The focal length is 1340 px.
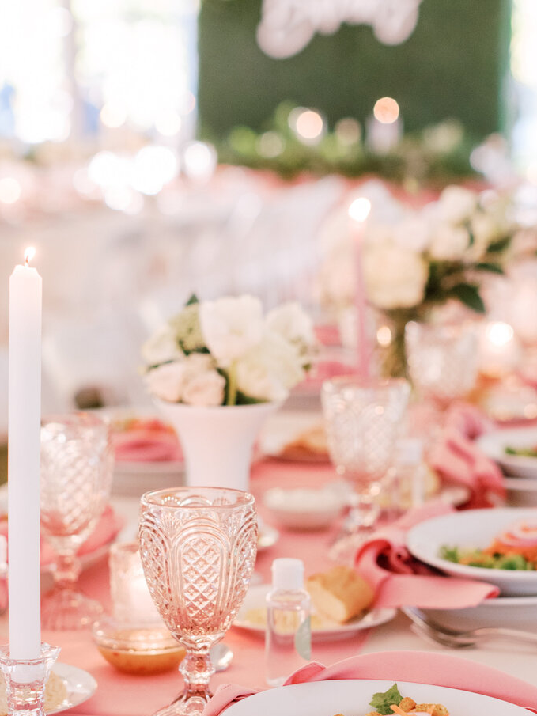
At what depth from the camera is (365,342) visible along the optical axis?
5.56 ft

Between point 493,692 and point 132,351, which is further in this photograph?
point 132,351

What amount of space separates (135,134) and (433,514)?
661cm

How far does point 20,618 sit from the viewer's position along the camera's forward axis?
0.81 metres

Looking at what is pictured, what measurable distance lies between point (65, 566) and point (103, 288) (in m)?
4.54

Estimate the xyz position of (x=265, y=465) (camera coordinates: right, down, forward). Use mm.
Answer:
(-5, 156, 1940)

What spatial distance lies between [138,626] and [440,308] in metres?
1.14

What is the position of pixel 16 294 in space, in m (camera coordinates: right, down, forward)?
(-0.15, -0.04, 0.78)

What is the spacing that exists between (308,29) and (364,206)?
11605 millimetres

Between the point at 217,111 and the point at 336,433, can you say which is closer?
the point at 336,433

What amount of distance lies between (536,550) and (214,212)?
245 inches

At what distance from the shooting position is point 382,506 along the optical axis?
1.63 meters

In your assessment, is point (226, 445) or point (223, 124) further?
point (223, 124)

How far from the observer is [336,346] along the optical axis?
2.79 metres

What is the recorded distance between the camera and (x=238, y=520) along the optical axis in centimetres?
93

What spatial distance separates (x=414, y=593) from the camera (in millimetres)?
1248

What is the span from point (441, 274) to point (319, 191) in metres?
6.55

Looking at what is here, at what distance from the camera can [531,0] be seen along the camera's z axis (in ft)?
47.5

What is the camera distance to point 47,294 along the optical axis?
5.43 m

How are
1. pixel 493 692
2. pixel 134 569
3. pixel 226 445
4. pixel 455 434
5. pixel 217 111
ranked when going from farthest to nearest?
pixel 217 111, pixel 455 434, pixel 226 445, pixel 134 569, pixel 493 692

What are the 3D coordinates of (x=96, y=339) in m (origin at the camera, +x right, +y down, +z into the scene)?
(-0.39, -0.04, 3.05)

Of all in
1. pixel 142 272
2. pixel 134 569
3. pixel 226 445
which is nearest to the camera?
pixel 134 569

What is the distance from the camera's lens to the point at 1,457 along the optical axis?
528 centimetres
